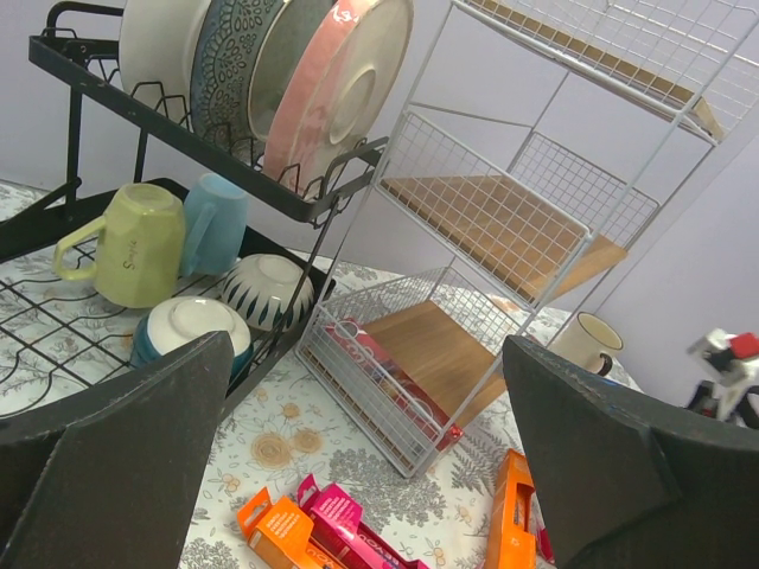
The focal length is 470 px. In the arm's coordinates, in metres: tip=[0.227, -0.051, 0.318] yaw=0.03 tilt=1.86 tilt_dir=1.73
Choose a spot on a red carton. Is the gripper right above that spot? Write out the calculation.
Red carton: at (346, 538)
Spot straight below the gripper: below the image
Offset right in the image ≈ 0.099 m
Offset up in the image ≈ 0.093 m
Image right, in the arm's axes = (cos(yaw), sin(yaw)) = (cos(0.03), sin(0.03)) = (1.000, 0.030)
Image up, in the arm's axes = (-sin(yaw), cos(yaw)) = (-0.030, 1.000)
Move = offset right * image right + offset up * image up = 0.099 * (1.000, 0.030) + 0.093 * (-0.030, 1.000) = (0.096, 0.096) m
Goal = tip + move = (0.227, -0.051) + (0.096, 0.096) = (0.323, 0.045) m
Distance to move = sqrt(0.096^2 + 0.096^2) = 0.136 m
Lined up (within 0.02 m)? 0.136 >= 0.02, so no
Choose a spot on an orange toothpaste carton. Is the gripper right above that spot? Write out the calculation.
Orange toothpaste carton: at (278, 528)
Spot straight below the gripper: below the image
Offset right in the image ≈ 0.042 m
Offset up in the image ≈ 0.090 m
Image right, in the arm's axes = (cos(yaw), sin(yaw)) = (cos(0.03), sin(0.03)) = (1.000, 0.030)
Image up, in the arm's axes = (-sin(yaw), cos(yaw)) = (-0.030, 1.000)
Move = offset right * image right + offset up * image up = 0.042 * (1.000, 0.030) + 0.090 * (-0.030, 1.000) = (0.039, 0.091) m
Goal = tip + move = (0.227, -0.051) + (0.039, 0.091) = (0.266, 0.040) m
Distance to move = sqrt(0.039^2 + 0.091^2) = 0.099 m
Lined up (within 0.02 m)? 0.099 >= 0.02, so no
